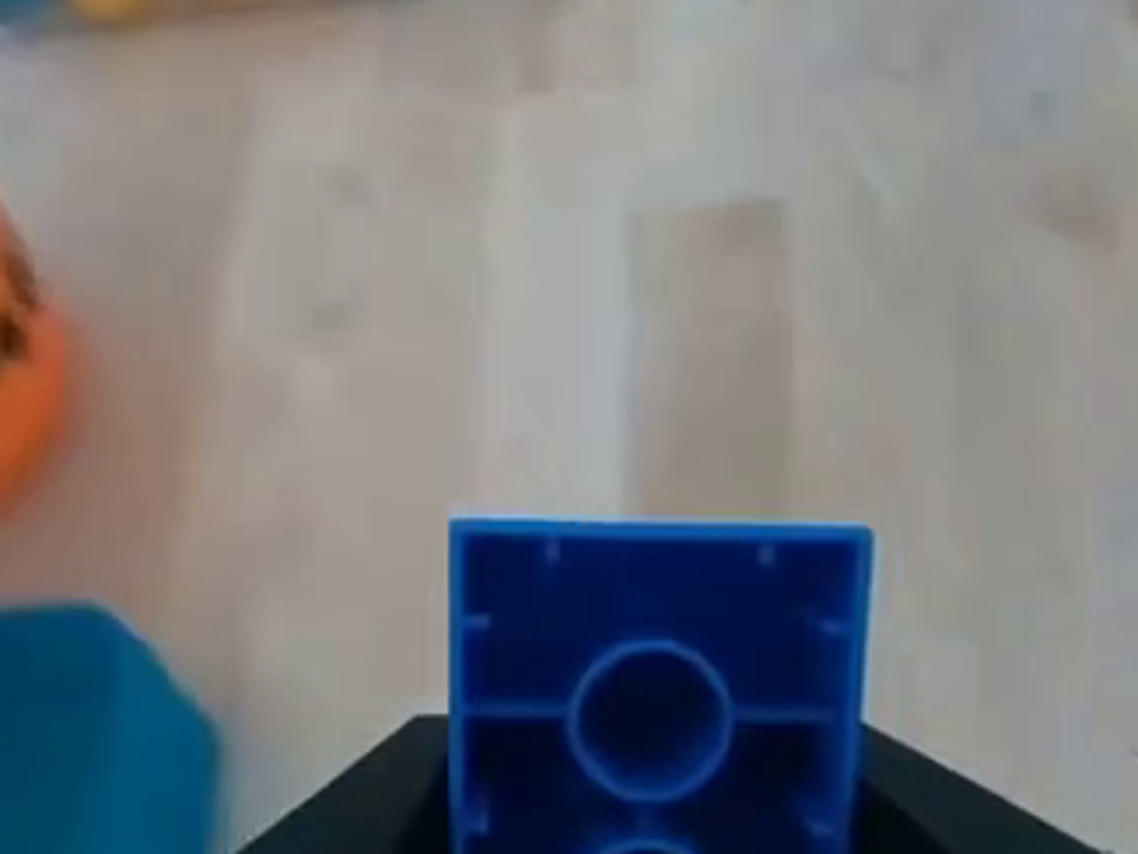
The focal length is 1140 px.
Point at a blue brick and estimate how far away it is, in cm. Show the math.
Pixel: (653, 803)
Edges: (449, 816), (856, 821)
Size in pixels = √((856 − 449)² + (821 − 816)²) = 407 px
True size ≈ 3.1 cm
Depth = focal length × true size ÷ size in pixels = 1140 × 3.1 ÷ 407 = 8.7 cm
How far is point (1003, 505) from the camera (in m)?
0.303
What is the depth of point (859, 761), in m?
0.091
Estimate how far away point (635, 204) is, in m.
0.364
